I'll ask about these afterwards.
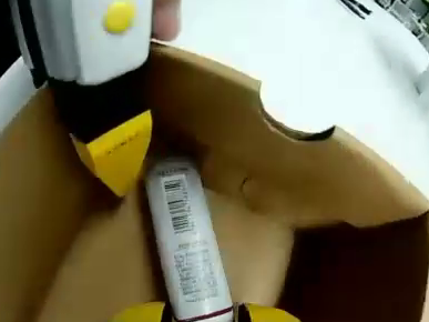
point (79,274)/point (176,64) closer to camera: Point (176,64)
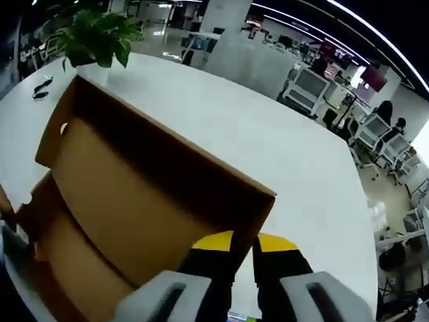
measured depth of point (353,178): 505mm
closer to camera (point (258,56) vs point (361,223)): Point (361,223)
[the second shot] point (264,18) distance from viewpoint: 3556mm
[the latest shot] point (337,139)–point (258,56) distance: 634mm
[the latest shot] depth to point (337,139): 705mm
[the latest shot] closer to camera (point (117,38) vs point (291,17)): Point (117,38)
